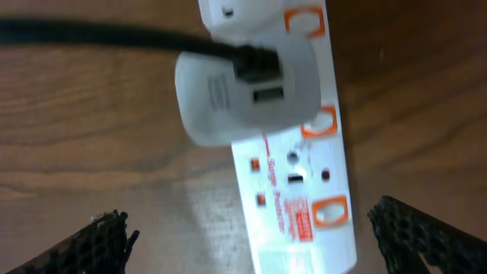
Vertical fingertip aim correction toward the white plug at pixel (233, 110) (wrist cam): up
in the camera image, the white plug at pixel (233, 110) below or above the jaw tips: above
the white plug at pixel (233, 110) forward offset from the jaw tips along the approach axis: 1.3 inches
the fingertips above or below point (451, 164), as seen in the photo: below
